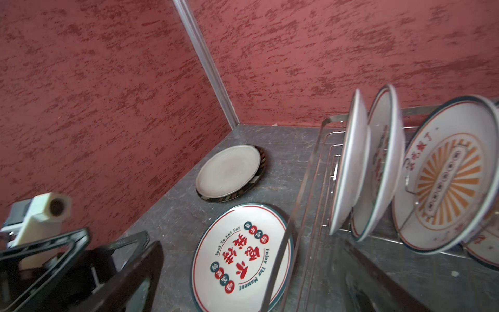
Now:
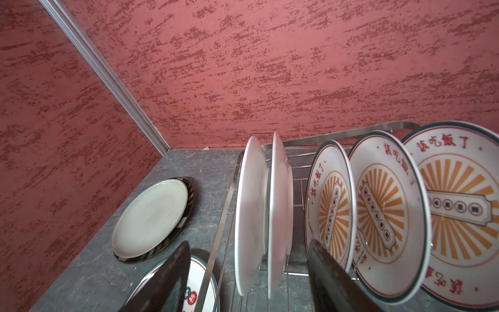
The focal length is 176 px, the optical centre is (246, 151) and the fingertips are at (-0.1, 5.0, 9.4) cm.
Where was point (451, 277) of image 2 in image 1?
out of view
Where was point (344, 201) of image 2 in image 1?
[473, 169]
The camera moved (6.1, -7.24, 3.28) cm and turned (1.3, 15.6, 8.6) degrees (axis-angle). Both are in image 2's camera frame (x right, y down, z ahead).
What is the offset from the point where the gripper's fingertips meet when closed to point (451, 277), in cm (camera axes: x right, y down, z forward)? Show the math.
Same point in image 1: out of view, so can't triangulate
Depth: about 17.7 cm
Right of the camera: about 20.7 cm
Down from the camera: about 11.9 cm
Offset = (right, down, depth) - fingertips = (20.7, 11.9, 17.7) - (-0.1, 5.0, 9.4) = (20.8, 6.9, 8.3) cm
Is that point where the fingertips would close? no
